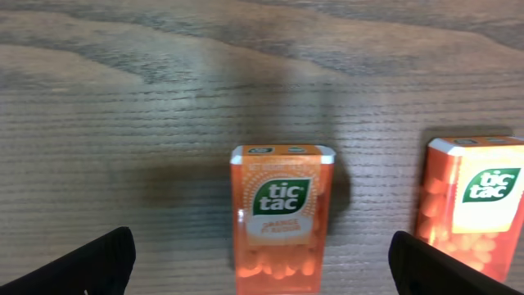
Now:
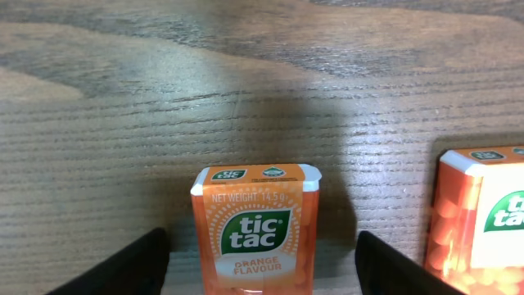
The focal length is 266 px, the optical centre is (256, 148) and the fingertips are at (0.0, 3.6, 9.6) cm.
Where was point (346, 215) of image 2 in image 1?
[351, 190]
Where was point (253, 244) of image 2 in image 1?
[279, 208]
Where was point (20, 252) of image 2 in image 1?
[75, 216]
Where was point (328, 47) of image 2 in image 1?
[343, 50]
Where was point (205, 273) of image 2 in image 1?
[236, 232]
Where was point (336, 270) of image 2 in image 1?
[340, 239]
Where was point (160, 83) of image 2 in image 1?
[206, 74]
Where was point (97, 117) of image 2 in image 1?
[153, 100]
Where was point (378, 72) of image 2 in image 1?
[381, 72]
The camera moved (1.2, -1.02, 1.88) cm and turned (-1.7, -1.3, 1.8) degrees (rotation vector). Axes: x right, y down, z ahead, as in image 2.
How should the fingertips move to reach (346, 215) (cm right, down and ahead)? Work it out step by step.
Match in image 1: (351, 190)
Lens distortion: small
Without the rotation = (351, 190) rotated by (1.7, 1.3, -1.8) degrees = (359, 179)
Parallax in y = 179 − 215 = -36 px
Pixels from centre = 179 − 148 = 31 px
Depth = (focal length × move down − pixels from centre × move ahead) ÷ parallax = (266 × (-1.02) − 31 × 1.88) ÷ (-36) = (-271.32 − 58.28) ÷ (-36) = -329.6 ÷ (-36) = 9.2 cm
Right of the camera = (x − centre x) × depth ÷ focal length = (346 − 256) × 9.2 ÷ 266 = 3.1 cm
Down from the camera = (y − centre y) × depth ÷ focal length = (215 − 148) × 9.2 ÷ 266 = 2.3 cm
Offset = (right, down, depth) − fingertips = (3.1, 2.3, 9.2) − (0.0, 3.6, 9.6) = (3.1, -1.3, -0.4) cm
Would the fingertips close on that exact spot? maybe
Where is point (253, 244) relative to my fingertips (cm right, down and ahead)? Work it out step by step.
Match in image 1: (279, 208)
Lens distortion: small
Without the rotation = (279, 208) rotated by (1.7, 1.3, -1.8) degrees = (287, 199)
Parallax in y = 199 − 244 = -45 px
Pixels from centre = 199 − 148 = 51 px
Depth = (focal length × move down − pixels from centre × move ahead) ÷ parallax = (266 × (-1.02) − 51 × 1.88) ÷ (-45) = (-271.32 − 95.88) ÷ (-45) = -367.2 ÷ (-45) = 8.2 cm
Right of the camera = (x − centre x) × depth ÷ focal length = (253 − 256) × 8.2 ÷ 266 = -0.1 cm
Down from the camera = (y − centre y) × depth ÷ focal length = (244 − 148) × 8.2 ÷ 266 = 3.0 cm
Offset = (right, down, depth) − fingertips = (-0.1, 3.0, 8.2) − (0.0, 3.6, 9.6) = (-0.1, -0.6, -1.4) cm
Would the fingertips close on that exact spot? maybe
